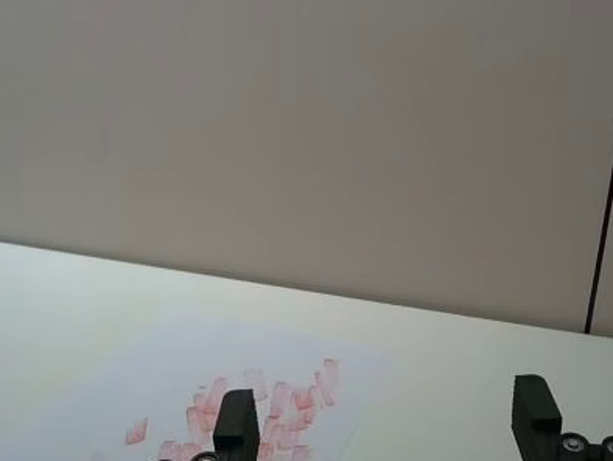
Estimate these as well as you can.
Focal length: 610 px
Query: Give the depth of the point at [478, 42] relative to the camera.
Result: Approximately 45.2 cm
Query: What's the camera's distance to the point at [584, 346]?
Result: Approximately 47.6 cm
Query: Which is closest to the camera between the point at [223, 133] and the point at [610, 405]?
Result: The point at [610, 405]
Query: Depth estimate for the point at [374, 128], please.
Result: Approximately 51.1 cm
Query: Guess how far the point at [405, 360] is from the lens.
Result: Approximately 47.8 cm
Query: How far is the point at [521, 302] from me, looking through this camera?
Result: Approximately 51.2 cm
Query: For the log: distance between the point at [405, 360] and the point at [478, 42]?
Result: Approximately 25.1 cm
